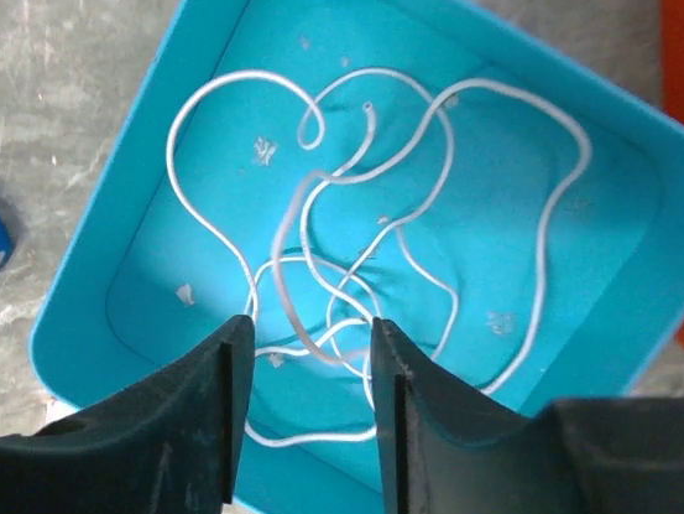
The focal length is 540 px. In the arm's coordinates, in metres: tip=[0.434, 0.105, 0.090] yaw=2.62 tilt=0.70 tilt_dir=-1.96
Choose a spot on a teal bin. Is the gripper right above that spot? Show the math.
Teal bin: at (652, 218)
Where the gripper would land: (341, 273)
Offset right in the picture ≈ 0.123 m
Offset up in the picture ≈ 0.025 m
Picture right, in the arm's axes = (cos(yaw), sin(yaw)) = (cos(2.62), sin(2.62)) = (-0.867, 0.498)
Picture up, in the arm's axes = (-sin(yaw), cos(yaw)) = (-0.498, -0.867)
Move = offset right × picture right + offset up × picture up = 0.123 × (-0.867, 0.498) + 0.025 × (-0.498, -0.867) = (-0.119, 0.040) m
Target = tip + move = (0.434, 0.105) + (-0.119, 0.040) = (0.315, 0.145) m
Distance to move = √((-0.119)² + 0.040²) = 0.126 m
Lined up (within 0.02 m)? 0.126 ≥ 0.02, so no
